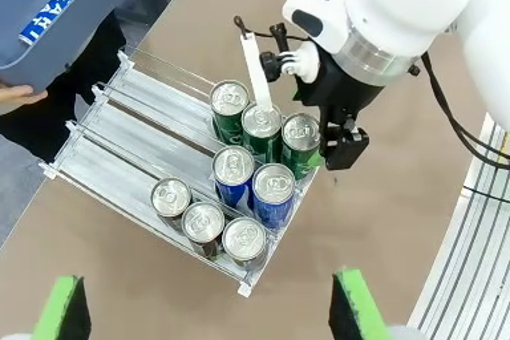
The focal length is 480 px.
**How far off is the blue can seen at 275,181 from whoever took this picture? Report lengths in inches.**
About 22.0 in

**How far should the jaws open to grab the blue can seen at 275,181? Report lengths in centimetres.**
About 4.5 cm

